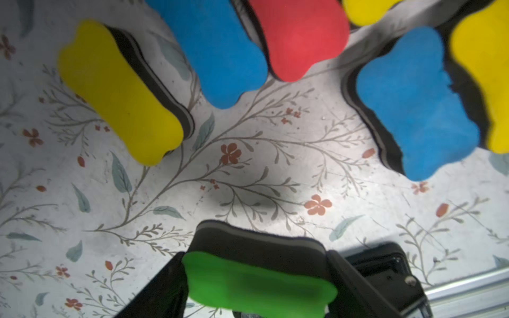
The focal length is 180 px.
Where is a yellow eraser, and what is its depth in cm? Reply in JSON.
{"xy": [105, 70], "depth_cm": 9.2}
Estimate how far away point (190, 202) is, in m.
0.140
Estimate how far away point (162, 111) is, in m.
0.097
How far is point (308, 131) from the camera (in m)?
0.115
